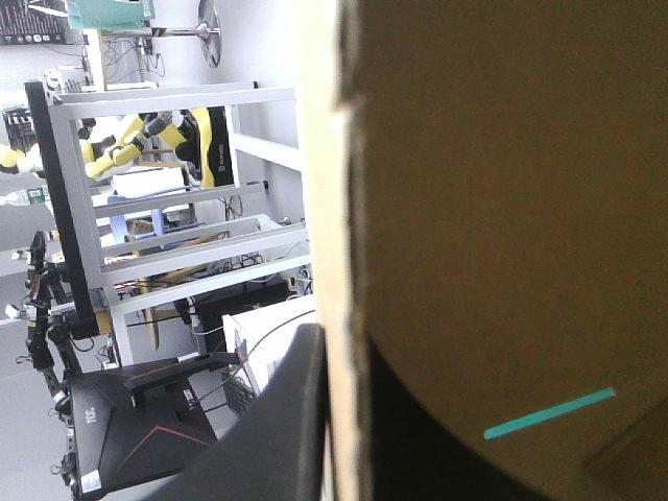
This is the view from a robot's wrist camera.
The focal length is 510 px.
Operator: Can you tell me which is farther away, point column 184, row 332 or point column 229, row 137? Reply in plain English.
Robot: Seen from the camera, of point column 184, row 332 and point column 229, row 137 the further one is point column 229, row 137.
Operator: So which is further, point column 42, row 461 or point column 187, row 425? Reply in plain English.
Robot: Checking point column 42, row 461 against point column 187, row 425, the farther from the camera turns out to be point column 42, row 461.
Operator: What depth does the camera see point column 45, row 260 at? Reply in plain English.
Robot: Point column 45, row 260 appears at a camera distance of 7.3ft.
Operator: Distance of point column 87, row 387 from the lens? Reply in plain English.
Robot: In camera coordinates, point column 87, row 387 has a depth of 5.9ft.
Operator: Give me the depth of point column 273, row 332. Reply in plain English.
Robot: The camera sees point column 273, row 332 at a depth of 5.8ft.
Operator: What distance separates point column 42, row 461 from point column 187, row 425? Reply in plain English.
Robot: A string stretched from point column 42, row 461 to point column 187, row 425 would measure 5.6ft.
Operator: Q: distance between point column 229, row 137 and point column 184, row 332? Reply in plain English.
Robot: A straight line from point column 229, row 137 to point column 184, row 332 would be 3.9ft long.
